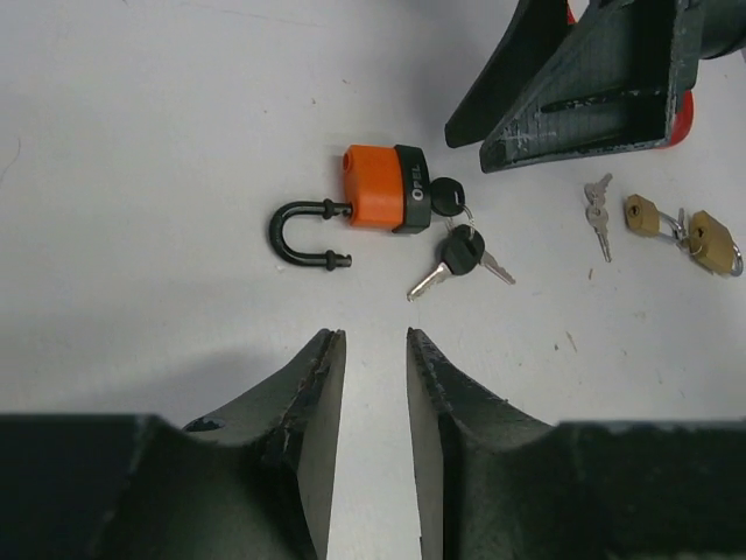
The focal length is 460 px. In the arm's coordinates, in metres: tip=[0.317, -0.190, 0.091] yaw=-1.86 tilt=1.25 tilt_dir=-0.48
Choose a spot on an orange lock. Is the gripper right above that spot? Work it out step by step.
Orange lock: at (387, 180)
Going straight down, the gripper lands at: (295, 367)
Offset right in the picture ≈ 0.033 m
Offset up in the picture ≈ 0.094 m
Picture right, in the arm's axes = (cos(yaw), sin(yaw)) = (cos(-1.86), sin(-1.86)) = (-0.285, -0.958)
Picture up, in the arm's axes = (-sin(yaw), cos(yaw)) = (0.958, -0.285)
Move = offset right × picture right + offset up × picture up = 0.033 × (-0.285, -0.958) + 0.094 × (0.958, -0.285) = (0.081, -0.058) m
Goal = tip + move = (0.317, -0.190) + (0.081, -0.058) = (0.398, -0.248) m
Distance to move = √(0.081² + (-0.058)²) = 0.100 m
Lined up (within 0.02 m)? 0.100 ≥ 0.02, so no
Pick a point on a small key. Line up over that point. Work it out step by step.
Small key: at (597, 216)
Going straight down, the gripper lands at: (295, 367)
Offset right in the picture ≈ 0.227 m
Offset up in the picture ≈ 0.130 m
Picture right, in the arm's axes = (cos(yaw), sin(yaw)) = (cos(-1.86), sin(-1.86)) = (-0.285, -0.958)
Picture up, in the arm's axes = (-sin(yaw), cos(yaw)) = (0.958, -0.285)
Move = offset right × picture right + offset up × picture up = 0.227 × (-0.285, -0.958) + 0.130 × (0.958, -0.285) = (0.060, -0.255) m
Goal = tip + move = (0.317, -0.190) + (0.060, -0.255) = (0.377, -0.445) m
Distance to move = √(0.060² + (-0.255)²) = 0.262 m
Already lined up (within 0.02 m)? 0.262 ≥ 0.02, so no
